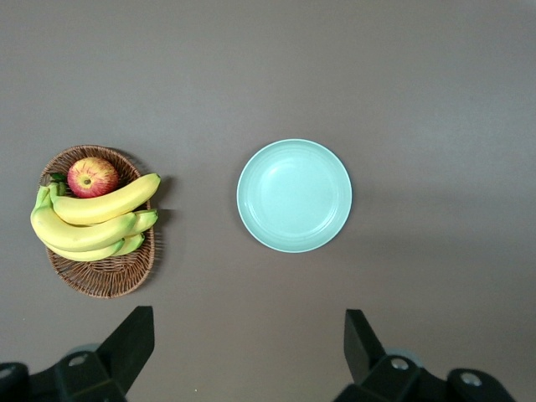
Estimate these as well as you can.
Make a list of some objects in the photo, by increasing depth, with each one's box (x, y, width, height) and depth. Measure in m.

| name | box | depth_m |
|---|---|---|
| yellow banana | [30, 188, 106, 64] | 0.515 |
| yellow banana | [49, 173, 112, 52] | 0.518 |
| red apple | [67, 157, 52, 41] | 0.528 |
| yellow banana | [45, 239, 80, 22] | 0.530 |
| yellow banana | [127, 209, 31, 27] | 0.544 |
| yellow banana | [112, 233, 33, 23] | 0.557 |
| turquoise plate | [237, 139, 115, 114] | 0.581 |
| brown wicker basket | [39, 145, 116, 153] | 0.611 |

